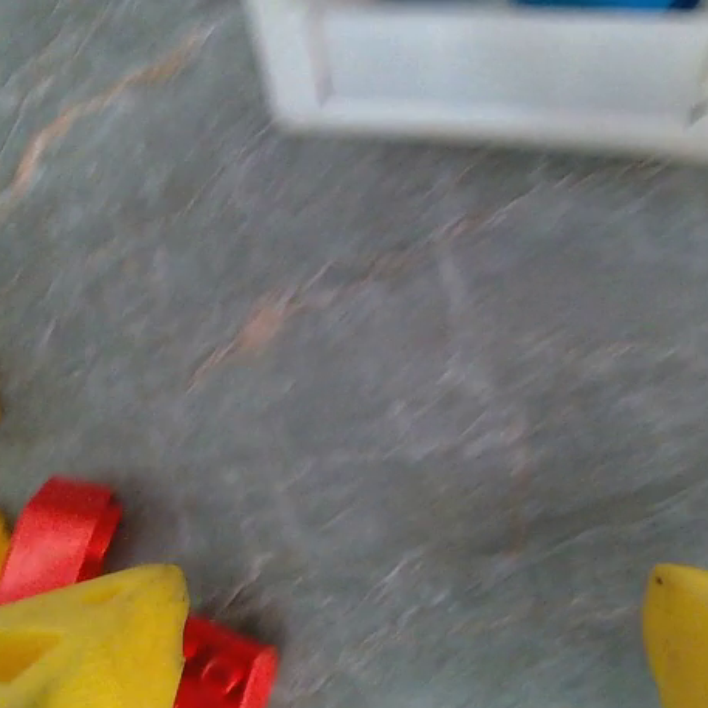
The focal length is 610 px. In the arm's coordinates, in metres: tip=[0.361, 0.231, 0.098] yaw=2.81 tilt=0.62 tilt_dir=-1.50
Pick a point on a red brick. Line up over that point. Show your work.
Red brick: at (222, 683)
Where the gripper would land: (490, 522)
Error right in the image ~ -0.068 m
Error up in the image ~ -0.042 m
Image right, in the arm's axes = (cos(yaw), sin(yaw)) = (cos(2.81), sin(2.81)) = (-0.946, 0.326)
Image up, in the arm's axes = (-sin(yaw), cos(yaw)) = (-0.326, -0.946)
Move = error right * image right + error up * image up = -0.068 * (-0.946, 0.326) + (-0.042) * (-0.326, -0.946) = (0.078, 0.018) m
Target = tip + move = (0.361, 0.231) + (0.078, 0.018) = (0.439, 0.249) m
Length of the move = sqrt(0.078**2 + 0.018**2) = 0.080 m
Already lined up (within 0.02 m)? 0.080 >= 0.02, so no
